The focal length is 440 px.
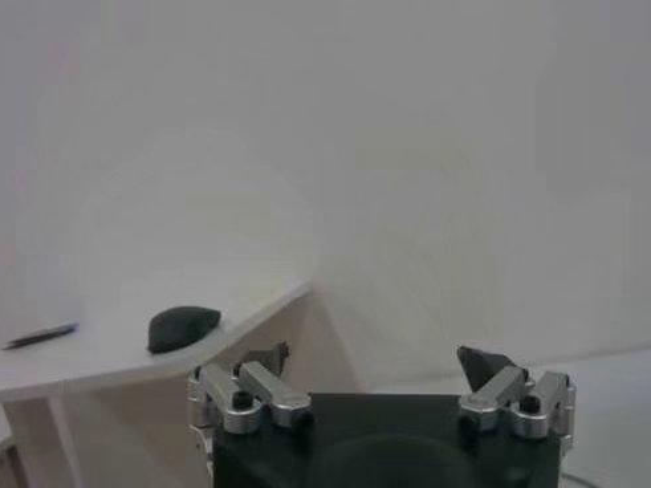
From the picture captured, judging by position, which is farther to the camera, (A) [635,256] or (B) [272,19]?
(B) [272,19]

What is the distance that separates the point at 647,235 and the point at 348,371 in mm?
506

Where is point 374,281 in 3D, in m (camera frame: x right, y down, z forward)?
(0.081, 0.062, 0.713)

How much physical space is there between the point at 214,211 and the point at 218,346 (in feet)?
1.13

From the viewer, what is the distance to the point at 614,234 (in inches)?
23.52

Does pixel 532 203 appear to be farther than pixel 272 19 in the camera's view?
No

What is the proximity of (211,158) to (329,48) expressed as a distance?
268 millimetres

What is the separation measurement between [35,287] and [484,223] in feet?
2.90

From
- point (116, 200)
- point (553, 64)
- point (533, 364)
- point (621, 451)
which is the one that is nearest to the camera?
point (621, 451)

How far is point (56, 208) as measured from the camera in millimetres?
877

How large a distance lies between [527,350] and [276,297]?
394mm

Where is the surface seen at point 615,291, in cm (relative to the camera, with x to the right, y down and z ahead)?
(42.4, 6.9, 60.7)

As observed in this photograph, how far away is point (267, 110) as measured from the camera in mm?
720

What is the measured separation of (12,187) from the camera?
0.90 m

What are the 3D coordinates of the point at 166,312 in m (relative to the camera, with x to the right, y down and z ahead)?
(-0.179, 0.077, 0.506)

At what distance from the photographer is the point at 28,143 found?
86.7 centimetres

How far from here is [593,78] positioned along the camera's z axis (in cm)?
57.7

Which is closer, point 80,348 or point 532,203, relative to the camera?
point 532,203

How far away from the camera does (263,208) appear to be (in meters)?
0.75

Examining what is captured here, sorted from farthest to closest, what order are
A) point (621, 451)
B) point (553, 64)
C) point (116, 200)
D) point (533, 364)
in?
point (116, 200), point (533, 364), point (553, 64), point (621, 451)

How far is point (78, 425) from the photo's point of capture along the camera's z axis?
97.1 centimetres

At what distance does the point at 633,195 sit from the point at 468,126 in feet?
0.82

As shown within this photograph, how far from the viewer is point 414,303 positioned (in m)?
0.70
